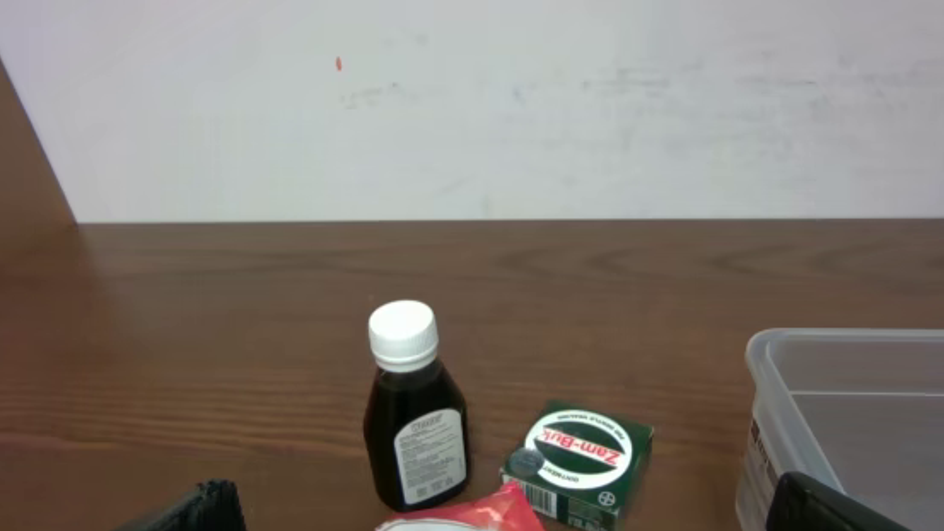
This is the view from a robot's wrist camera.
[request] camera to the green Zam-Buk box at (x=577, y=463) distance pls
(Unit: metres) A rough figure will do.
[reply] about 0.28 m
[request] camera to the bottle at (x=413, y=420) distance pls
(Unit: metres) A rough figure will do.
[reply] about 0.26 m
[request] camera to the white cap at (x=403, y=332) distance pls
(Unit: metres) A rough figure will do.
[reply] about 0.24 m
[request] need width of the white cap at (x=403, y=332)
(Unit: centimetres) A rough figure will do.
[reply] about 3 cm
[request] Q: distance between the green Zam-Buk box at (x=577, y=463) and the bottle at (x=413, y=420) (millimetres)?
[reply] about 87 mm
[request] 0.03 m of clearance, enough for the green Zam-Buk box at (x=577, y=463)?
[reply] no
